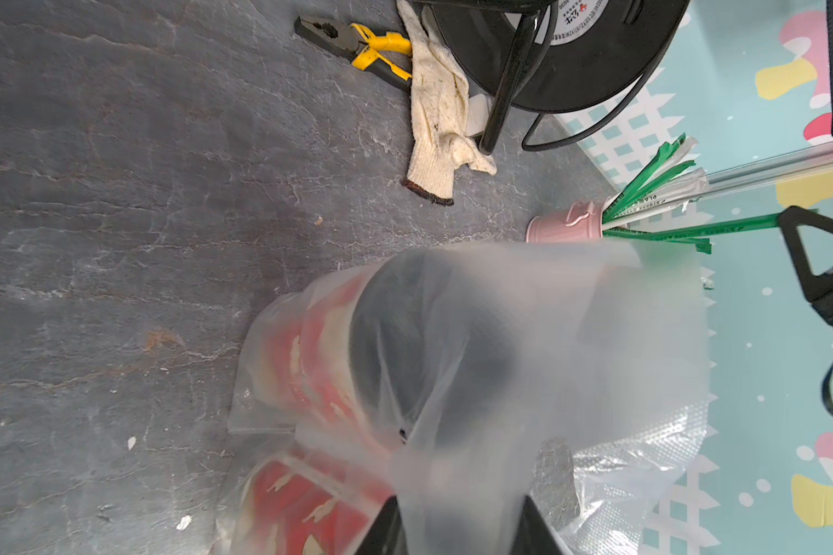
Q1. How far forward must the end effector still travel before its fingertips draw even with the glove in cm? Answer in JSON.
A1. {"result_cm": 37.5}

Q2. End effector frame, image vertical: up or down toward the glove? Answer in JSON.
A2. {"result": "up"}

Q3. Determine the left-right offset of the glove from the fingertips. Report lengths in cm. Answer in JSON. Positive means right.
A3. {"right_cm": -1.3}

